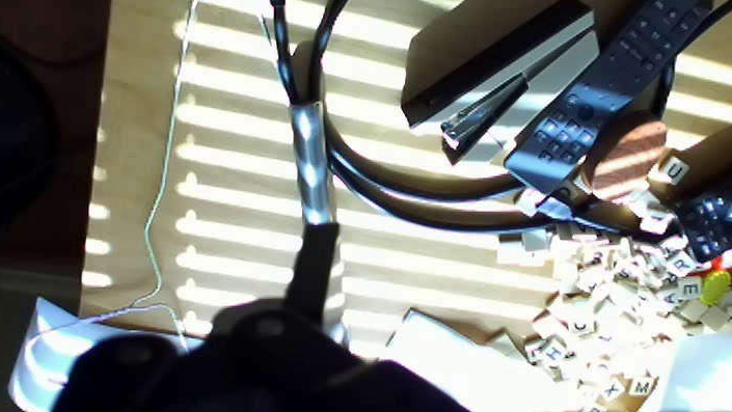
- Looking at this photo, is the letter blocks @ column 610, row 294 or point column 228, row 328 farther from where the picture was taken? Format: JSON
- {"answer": "letter blocks @ column 610, row 294"}
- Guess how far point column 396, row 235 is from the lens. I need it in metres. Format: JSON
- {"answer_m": 0.578}
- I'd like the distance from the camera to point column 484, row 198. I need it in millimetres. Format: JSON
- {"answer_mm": 562}
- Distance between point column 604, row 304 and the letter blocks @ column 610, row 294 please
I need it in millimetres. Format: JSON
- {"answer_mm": 11}
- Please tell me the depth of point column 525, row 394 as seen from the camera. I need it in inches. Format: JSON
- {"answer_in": 25.7}
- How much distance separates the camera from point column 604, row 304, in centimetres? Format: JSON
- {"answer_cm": 61.7}
